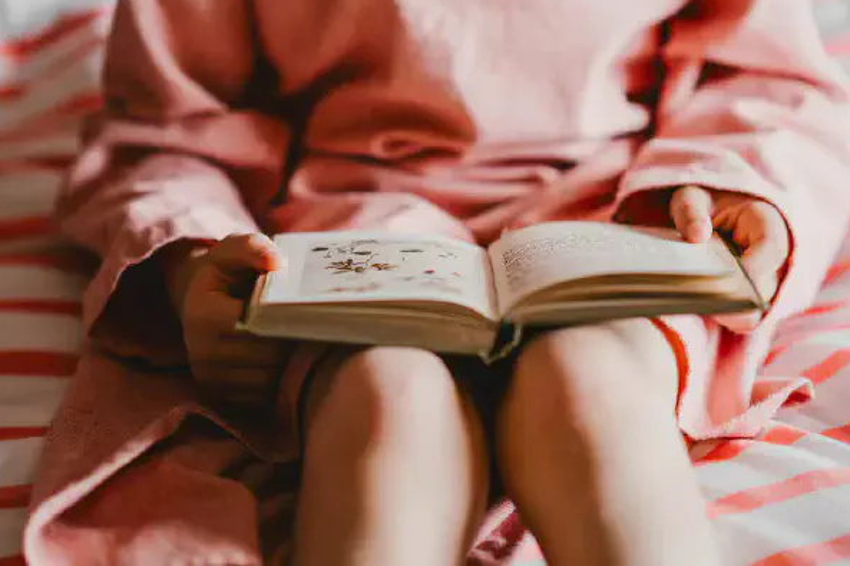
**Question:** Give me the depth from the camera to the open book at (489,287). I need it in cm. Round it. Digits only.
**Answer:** 80

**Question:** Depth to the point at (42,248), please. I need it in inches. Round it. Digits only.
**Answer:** 42

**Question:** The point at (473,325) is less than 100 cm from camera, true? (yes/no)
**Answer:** yes

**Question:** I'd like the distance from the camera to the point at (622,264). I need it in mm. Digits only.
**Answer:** 773

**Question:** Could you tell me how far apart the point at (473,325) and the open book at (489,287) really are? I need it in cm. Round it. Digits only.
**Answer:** 4

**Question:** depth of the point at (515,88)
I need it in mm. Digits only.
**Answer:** 957

